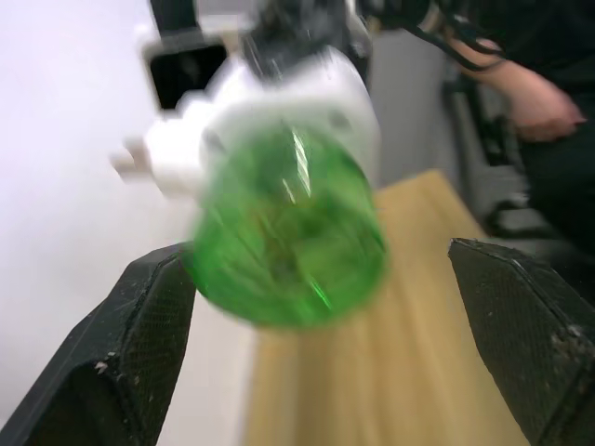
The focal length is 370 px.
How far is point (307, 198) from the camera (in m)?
0.085
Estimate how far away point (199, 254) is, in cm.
8.6
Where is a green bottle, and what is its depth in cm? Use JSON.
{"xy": [290, 250], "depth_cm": 8.6}
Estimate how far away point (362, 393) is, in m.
0.344
